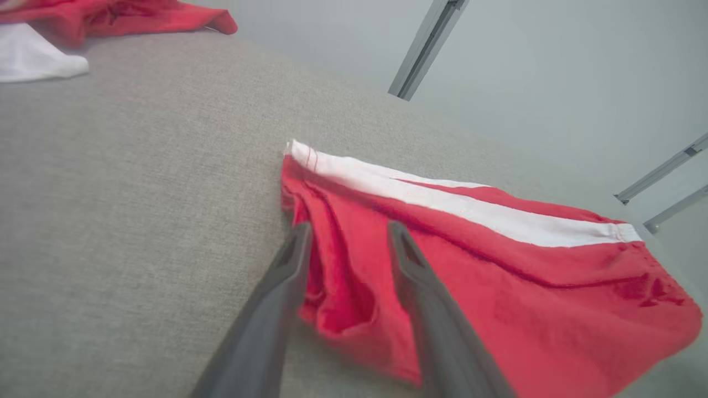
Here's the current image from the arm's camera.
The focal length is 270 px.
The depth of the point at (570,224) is 0.230 m.
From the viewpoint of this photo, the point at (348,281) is 0.137 m away.
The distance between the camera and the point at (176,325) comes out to 0.111 m.
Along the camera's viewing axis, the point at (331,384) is 0.120 m out.
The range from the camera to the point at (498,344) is 0.144 m.
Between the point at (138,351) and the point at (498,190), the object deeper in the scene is the point at (498,190).
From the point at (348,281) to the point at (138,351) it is 0.089 m.
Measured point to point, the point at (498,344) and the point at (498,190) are 0.139 m apart.
